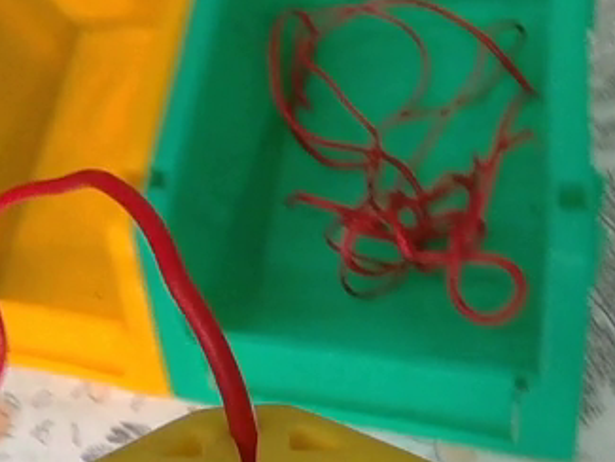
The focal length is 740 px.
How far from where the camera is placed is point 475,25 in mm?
289

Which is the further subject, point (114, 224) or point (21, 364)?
point (21, 364)

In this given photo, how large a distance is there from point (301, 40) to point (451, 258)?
11.6 centimetres

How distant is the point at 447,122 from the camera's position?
27.9 centimetres

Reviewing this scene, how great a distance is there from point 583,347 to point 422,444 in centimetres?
7.9

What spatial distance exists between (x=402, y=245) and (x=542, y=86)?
0.087 m

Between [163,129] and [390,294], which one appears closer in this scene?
[163,129]

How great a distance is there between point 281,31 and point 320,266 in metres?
0.091

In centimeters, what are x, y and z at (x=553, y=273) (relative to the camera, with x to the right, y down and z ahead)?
(5.6, 0.9, 17.8)

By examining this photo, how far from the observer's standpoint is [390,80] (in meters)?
0.292

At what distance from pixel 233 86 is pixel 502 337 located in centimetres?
12.0

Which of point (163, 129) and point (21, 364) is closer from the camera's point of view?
point (163, 129)

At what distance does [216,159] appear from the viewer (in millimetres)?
239

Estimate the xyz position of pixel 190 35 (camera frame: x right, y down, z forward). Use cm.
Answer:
(-3.8, -6.3, 23.1)

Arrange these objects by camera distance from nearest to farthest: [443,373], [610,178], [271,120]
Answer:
1. [443,373]
2. [610,178]
3. [271,120]

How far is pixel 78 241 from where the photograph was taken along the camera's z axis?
309mm

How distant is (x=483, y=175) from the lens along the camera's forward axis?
25.8 centimetres

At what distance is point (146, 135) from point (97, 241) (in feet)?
0.319

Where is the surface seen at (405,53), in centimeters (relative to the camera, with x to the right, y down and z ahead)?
(3.9, -7.1, 29.3)

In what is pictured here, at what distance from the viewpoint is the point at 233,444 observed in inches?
3.22

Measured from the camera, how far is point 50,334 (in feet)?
0.826

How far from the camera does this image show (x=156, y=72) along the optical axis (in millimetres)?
233

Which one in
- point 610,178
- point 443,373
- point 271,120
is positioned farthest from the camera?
point 271,120
